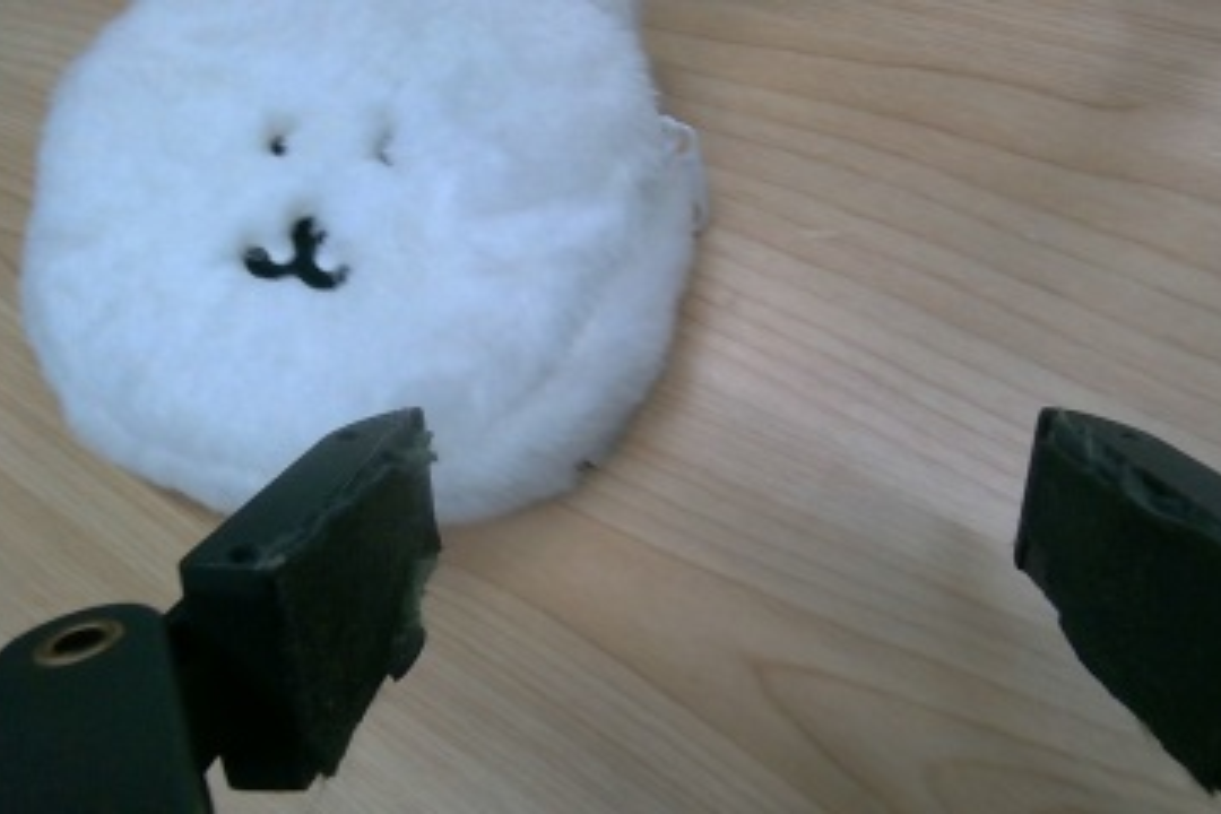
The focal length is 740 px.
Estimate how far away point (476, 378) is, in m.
0.127
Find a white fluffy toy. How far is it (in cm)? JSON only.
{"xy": [364, 218], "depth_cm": 14.3}
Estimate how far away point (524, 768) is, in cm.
13.0
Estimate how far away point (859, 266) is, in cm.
14.6
